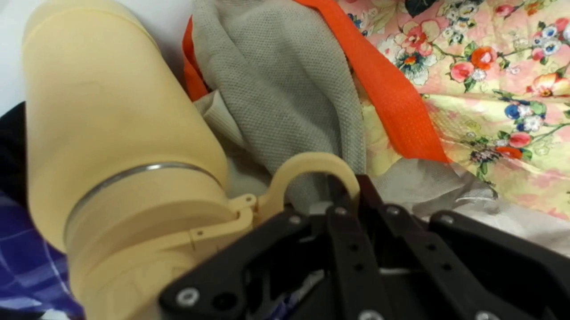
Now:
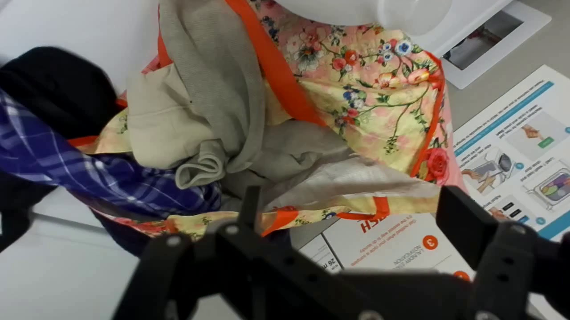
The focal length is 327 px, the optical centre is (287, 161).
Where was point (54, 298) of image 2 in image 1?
out of view
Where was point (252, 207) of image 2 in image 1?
on the gripper
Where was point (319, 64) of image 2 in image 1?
[428, 76]
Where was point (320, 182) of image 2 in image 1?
hidden
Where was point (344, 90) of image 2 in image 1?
[505, 104]
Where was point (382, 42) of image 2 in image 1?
[541, 25]
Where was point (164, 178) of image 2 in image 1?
hidden
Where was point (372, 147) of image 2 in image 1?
[547, 193]
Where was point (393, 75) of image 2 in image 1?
[559, 77]
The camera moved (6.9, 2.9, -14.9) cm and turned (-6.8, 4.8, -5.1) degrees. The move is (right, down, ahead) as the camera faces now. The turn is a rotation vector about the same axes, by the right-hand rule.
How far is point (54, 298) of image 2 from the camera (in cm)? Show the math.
Match in image 1: out of view, so can't triangulate
Depth by eye ≈ 77.7 cm
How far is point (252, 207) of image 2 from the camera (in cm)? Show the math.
Match in image 1: it moves with the camera, so can't triangulate
Depth by eye ≈ 13.3 cm
